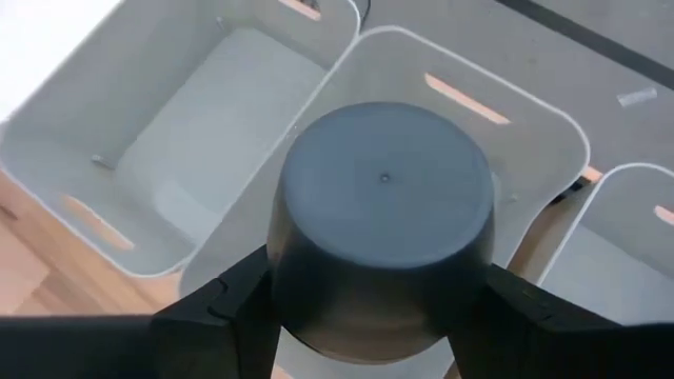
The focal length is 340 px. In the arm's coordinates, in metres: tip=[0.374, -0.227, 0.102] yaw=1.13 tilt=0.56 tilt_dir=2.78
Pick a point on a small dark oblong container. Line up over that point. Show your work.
Small dark oblong container: pixel (384, 211)
Spot straight below the gripper: (367, 244)
Gap right in the image ≈ 0.001 m
Gap up in the image ≈ 0.005 m
Image right, in the arm's axes = (cos(yaw), sin(yaw)) = (cos(1.13), sin(1.13)) = (0.427, 0.904)
Image up, in the arm's axes = (-sin(yaw), cos(yaw)) = (-0.904, 0.427)
Move = gap right × image right + gap up × image up = 0.001 × (0.427, 0.904) + 0.005 × (-0.904, 0.427) = (-0.004, 0.003) m
New position = tip + move = (0.374, -0.227) + (-0.004, 0.003) = (0.370, -0.224) m
Length of the move = √((-0.004)² + 0.003²) = 0.005 m
Lined up to begin with (within 0.02 m)? 0.005 < 0.02, so yes
